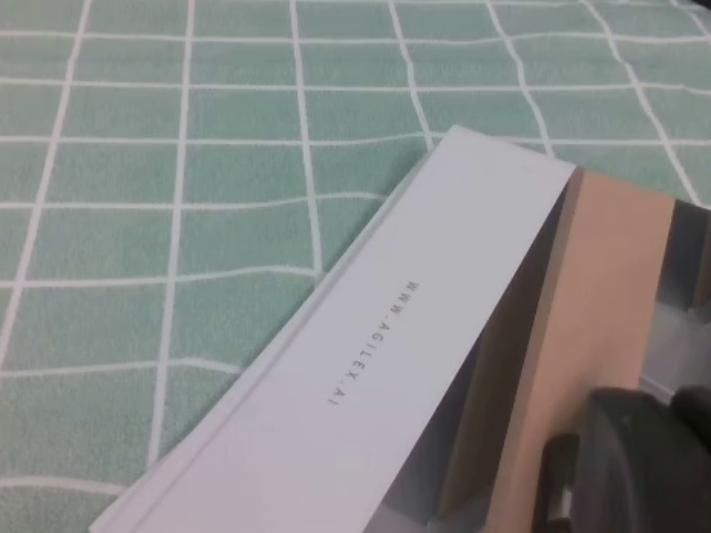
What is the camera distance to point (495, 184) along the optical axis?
1.091 feet

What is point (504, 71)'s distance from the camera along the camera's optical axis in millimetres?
419

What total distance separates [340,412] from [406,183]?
0.106 meters

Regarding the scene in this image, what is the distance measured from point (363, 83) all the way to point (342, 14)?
63 mm

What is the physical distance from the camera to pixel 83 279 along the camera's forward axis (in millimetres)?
299

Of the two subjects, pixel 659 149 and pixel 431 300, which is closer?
pixel 431 300

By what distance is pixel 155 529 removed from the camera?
0.757 ft

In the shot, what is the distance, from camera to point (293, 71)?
407 millimetres

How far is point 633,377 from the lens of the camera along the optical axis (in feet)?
0.912

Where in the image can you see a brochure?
(342, 388)

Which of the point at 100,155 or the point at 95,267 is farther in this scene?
the point at 100,155

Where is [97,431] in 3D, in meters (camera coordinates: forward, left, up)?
(0.255, 0.072, -0.046)

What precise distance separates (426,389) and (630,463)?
0.571 feet

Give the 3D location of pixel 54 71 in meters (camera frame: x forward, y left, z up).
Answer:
(0.389, 0.128, 0.083)

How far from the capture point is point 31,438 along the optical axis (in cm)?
25.1

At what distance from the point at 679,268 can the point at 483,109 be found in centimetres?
11.9

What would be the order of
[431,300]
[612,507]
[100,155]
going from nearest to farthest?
[612,507] → [431,300] → [100,155]

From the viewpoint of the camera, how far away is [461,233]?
0.314 m
